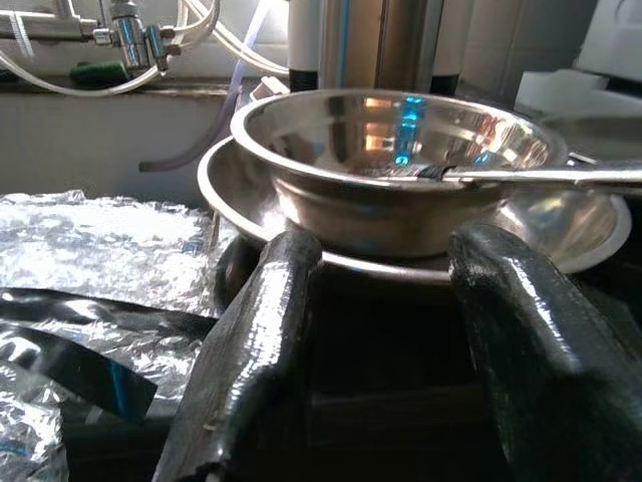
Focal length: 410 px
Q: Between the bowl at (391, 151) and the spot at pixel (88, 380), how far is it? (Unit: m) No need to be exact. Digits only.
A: 0.17
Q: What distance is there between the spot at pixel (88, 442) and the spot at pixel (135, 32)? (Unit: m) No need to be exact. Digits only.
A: 0.36
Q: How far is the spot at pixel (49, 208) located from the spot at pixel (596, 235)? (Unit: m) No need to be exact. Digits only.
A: 0.21
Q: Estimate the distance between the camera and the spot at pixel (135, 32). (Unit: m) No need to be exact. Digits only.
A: 0.35
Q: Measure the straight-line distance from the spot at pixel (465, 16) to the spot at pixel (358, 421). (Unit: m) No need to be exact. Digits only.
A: 0.46
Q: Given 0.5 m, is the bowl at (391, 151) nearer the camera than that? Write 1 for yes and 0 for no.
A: 1
